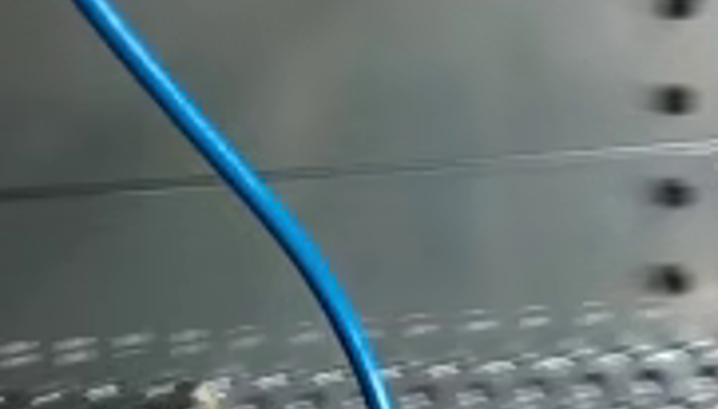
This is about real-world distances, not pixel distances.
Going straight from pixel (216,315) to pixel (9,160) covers 3.4 inches.
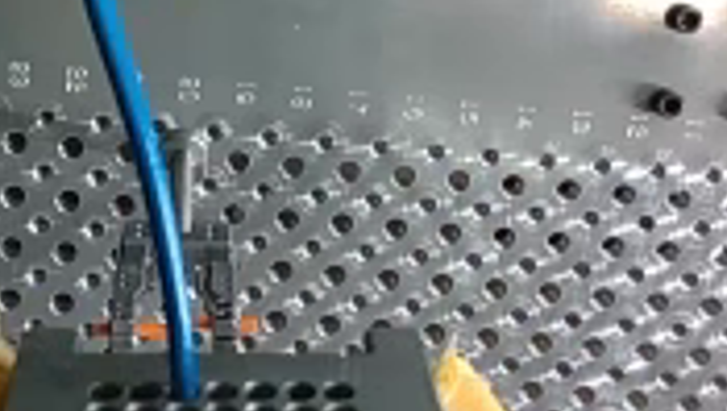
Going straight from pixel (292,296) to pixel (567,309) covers 4.0 inches.
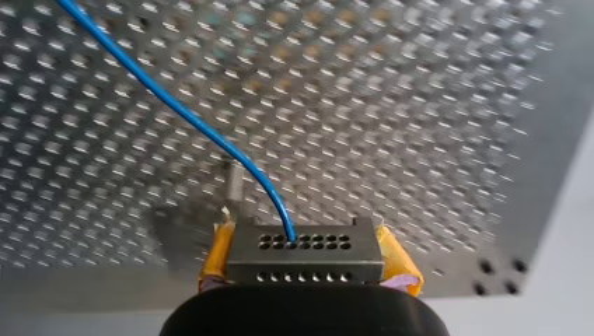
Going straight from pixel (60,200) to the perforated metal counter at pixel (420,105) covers 10.7 inches.
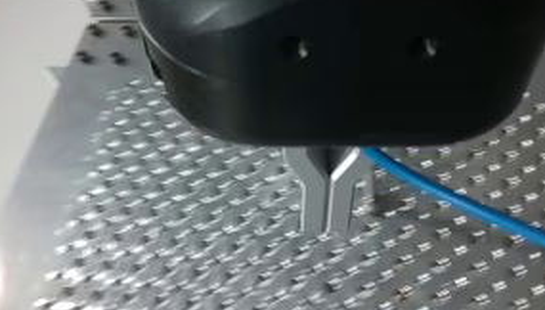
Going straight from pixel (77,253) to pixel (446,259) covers 9.0 inches.
